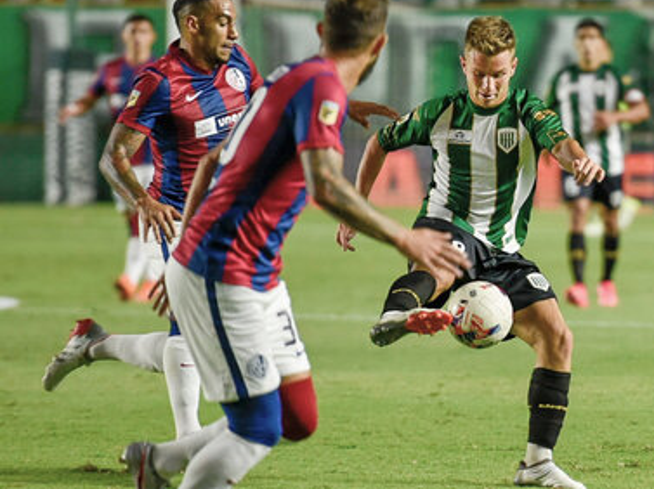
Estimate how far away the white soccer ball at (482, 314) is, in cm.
1175.8
